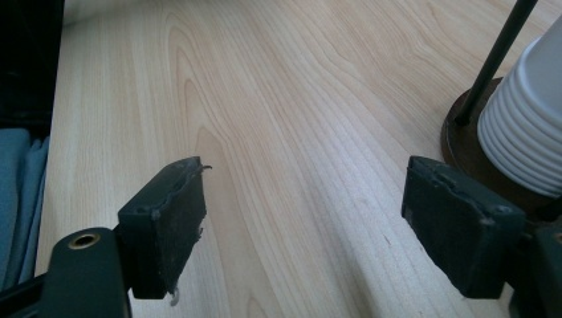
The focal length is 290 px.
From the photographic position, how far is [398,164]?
0.592ft

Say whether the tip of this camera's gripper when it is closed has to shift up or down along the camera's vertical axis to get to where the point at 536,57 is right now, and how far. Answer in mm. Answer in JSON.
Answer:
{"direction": "up", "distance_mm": 51}

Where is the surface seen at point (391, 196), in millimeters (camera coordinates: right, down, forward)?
(66, 23, 171)

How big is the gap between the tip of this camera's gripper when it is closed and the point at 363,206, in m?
0.074

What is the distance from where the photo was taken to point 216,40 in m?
0.276

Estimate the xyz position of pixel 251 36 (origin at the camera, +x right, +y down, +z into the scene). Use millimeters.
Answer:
(-27, -116, 271)

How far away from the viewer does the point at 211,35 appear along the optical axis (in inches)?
11.12

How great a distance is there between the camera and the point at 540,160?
133 millimetres

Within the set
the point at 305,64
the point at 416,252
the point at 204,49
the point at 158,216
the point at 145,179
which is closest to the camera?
the point at 158,216

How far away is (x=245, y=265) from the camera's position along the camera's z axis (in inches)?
6.41

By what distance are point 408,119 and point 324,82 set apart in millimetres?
70

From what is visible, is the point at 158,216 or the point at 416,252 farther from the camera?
the point at 416,252

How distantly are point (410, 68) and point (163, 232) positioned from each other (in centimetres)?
21.7

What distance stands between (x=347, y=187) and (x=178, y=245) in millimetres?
123

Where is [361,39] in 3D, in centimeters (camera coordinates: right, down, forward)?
(6.9, -10.3, 24.6)

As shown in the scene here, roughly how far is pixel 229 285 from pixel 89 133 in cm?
17.8

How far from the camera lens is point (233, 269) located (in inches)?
6.40

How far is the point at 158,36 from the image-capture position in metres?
0.296

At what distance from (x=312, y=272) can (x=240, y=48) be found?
0.666 feet

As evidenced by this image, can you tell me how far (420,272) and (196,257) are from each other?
12.4 cm

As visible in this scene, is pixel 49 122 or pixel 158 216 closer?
pixel 158 216

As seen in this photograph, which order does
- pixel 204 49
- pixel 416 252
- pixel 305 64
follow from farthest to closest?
pixel 204 49 → pixel 305 64 → pixel 416 252

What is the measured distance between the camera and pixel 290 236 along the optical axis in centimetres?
16.7

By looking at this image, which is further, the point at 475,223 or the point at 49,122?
the point at 49,122

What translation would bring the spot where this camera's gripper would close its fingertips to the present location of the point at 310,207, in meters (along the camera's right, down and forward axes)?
(0.010, 0.023, 0.062)

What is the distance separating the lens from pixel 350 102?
0.696 feet

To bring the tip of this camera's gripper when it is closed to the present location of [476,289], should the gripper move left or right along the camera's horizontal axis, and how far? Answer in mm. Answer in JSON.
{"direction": "right", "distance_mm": 38}
